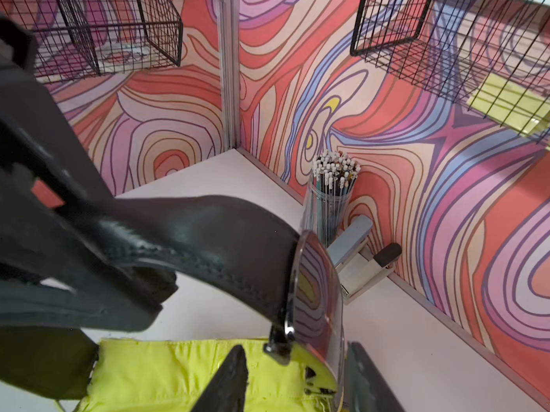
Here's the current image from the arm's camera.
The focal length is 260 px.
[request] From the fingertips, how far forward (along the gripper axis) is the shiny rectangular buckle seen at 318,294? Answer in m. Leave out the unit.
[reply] 0.014
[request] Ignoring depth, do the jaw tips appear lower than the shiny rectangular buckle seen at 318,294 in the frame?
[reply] yes
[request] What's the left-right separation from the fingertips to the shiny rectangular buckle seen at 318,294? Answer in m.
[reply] 0.006 right
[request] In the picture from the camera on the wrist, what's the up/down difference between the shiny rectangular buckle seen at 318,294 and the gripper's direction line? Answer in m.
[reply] 0.015 up
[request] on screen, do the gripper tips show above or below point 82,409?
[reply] above
